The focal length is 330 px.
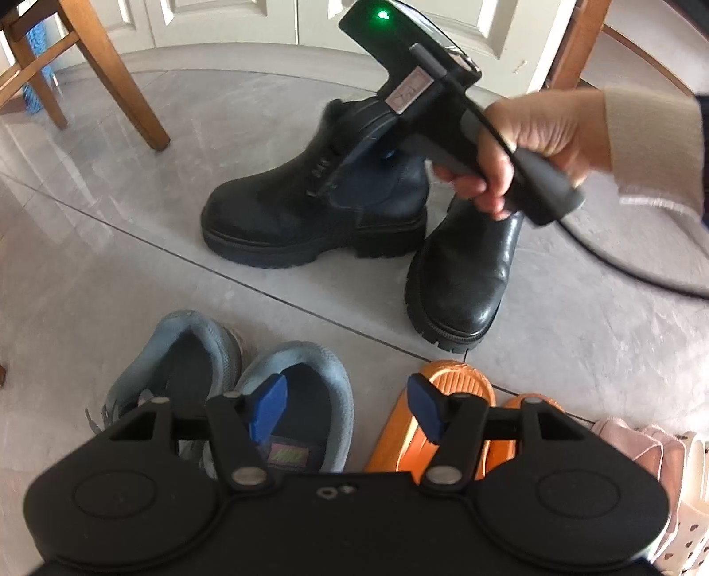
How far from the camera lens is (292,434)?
21.5 cm

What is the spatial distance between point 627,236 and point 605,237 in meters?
0.07

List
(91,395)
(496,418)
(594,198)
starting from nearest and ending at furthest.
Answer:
(496,418), (91,395), (594,198)

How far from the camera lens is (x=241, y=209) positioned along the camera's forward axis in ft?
0.95

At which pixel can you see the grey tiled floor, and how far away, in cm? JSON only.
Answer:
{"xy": [111, 275], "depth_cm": 32.4}

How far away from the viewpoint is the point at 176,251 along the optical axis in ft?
1.12

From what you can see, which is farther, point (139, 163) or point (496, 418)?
point (139, 163)

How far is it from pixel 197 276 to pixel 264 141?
0.759 ft

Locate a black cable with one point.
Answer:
(642, 270)

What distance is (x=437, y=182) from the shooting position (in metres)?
0.41

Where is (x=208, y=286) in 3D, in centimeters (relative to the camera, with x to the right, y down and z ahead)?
(-14.5, -1.8, 32.4)

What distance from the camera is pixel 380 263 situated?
1.134 ft

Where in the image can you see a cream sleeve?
(652, 146)

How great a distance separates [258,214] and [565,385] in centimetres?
35.9

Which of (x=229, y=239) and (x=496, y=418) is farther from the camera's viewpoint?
(x=229, y=239)

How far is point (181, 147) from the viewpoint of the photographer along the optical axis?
423 millimetres

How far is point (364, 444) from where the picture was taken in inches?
10.54

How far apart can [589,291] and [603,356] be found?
3.48 inches

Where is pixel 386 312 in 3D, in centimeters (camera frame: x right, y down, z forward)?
(3.7, 0.8, 32.3)

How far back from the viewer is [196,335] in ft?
0.72
